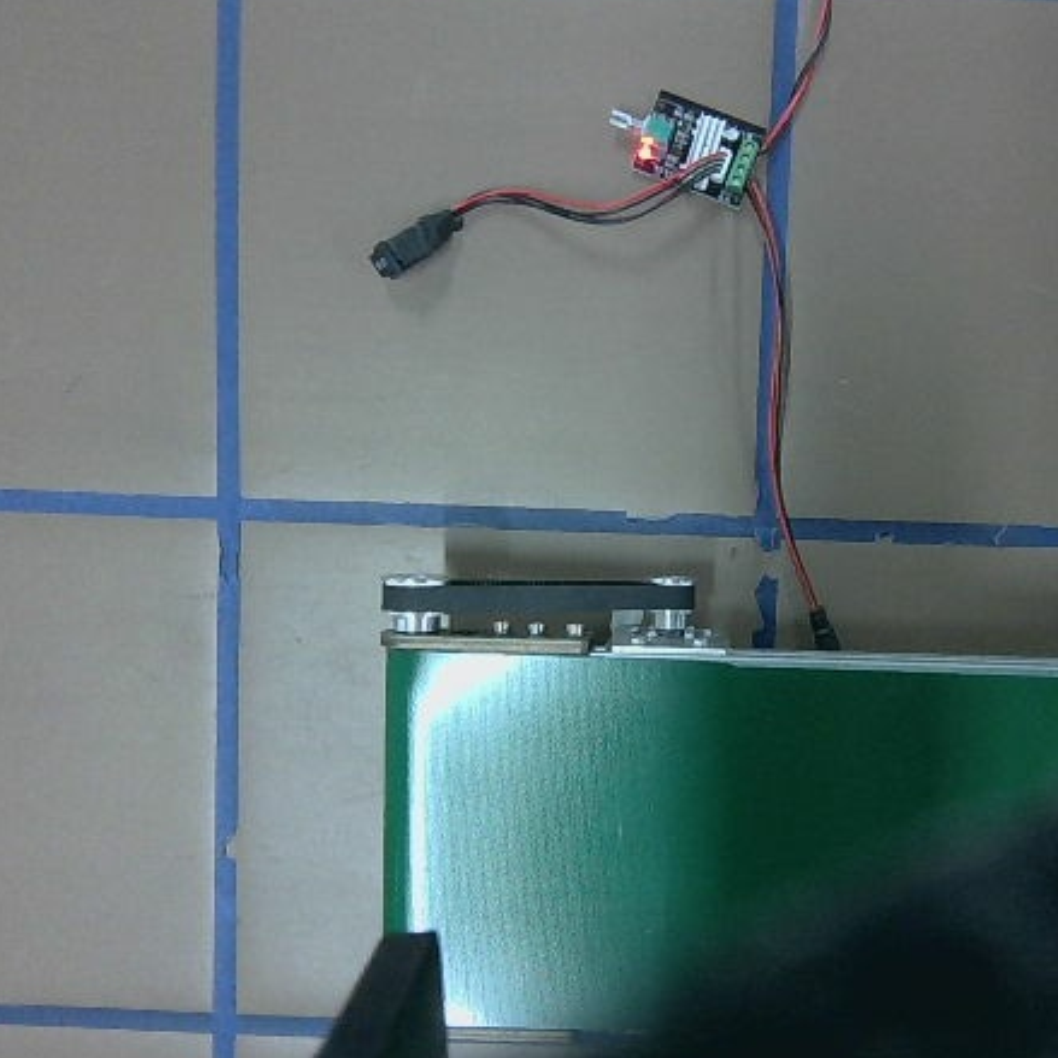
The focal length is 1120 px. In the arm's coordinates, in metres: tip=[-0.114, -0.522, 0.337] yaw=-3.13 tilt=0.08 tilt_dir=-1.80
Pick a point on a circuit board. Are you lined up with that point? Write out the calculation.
Circuit board: at (704, 140)
Going straight down, the gripper lands at: (710, 676)
Gap right in the image ~ 0.003 m
Gap up in the image ~ 0.223 m
Image right, in the arm's axes = (cos(yaw), sin(yaw)) = (cos(-3.13), sin(-3.13)) = (-1.000, -0.012)
Image up, in the arm's axes = (-sin(yaw), cos(yaw)) = (0.012, -1.000)
Move = gap right * image right + gap up * image up = 0.003 * (-1.000, -0.012) + 0.223 * (0.012, -1.000) = (0.000, -0.223) m
Goal = tip + move = (-0.114, -0.522) + (0.000, -0.223) = (-0.114, -0.745) m
Length of the move = sqrt(0.000**2 + (-0.223)**2) = 0.223 m
Lined up (within 0.02 m)? 0.223 >= 0.02, so no
